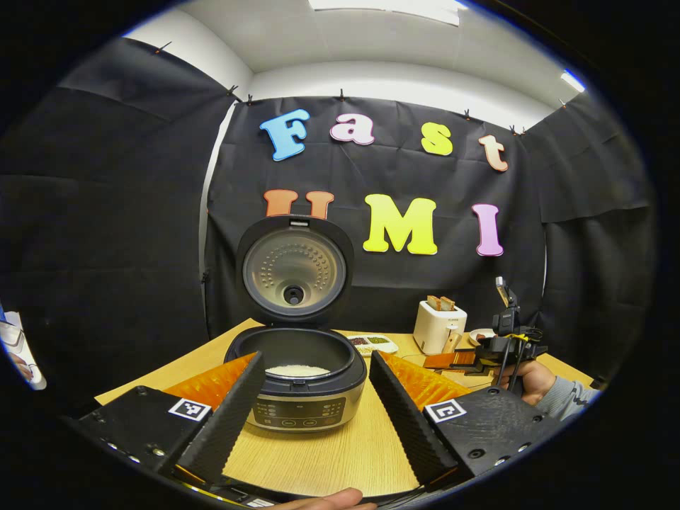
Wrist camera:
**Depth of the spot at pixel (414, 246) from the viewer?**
Approximately 92.2 cm.

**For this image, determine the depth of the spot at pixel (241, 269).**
Approximately 38.1 cm.

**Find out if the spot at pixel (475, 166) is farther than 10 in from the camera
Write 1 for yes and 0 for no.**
1

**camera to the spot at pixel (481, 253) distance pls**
Approximately 87.2 cm.

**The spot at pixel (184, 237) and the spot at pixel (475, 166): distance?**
Approximately 143.8 cm.

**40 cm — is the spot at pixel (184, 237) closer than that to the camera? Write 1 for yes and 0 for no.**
0

